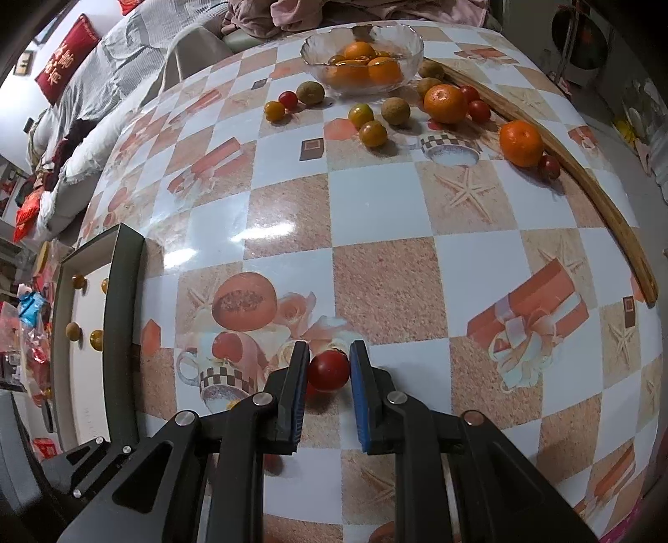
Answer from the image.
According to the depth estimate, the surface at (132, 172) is 276 millimetres from the camera.
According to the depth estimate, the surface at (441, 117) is 161 millimetres from the camera.
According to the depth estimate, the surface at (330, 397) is 142 millimetres from the camera.
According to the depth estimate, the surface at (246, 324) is 166 millimetres from the camera.
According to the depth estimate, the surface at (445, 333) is 136 millimetres from the camera.
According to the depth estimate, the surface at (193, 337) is 174 millimetres from the camera.
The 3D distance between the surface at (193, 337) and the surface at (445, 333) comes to 174 millimetres.
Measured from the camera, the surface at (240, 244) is 184 millimetres away.
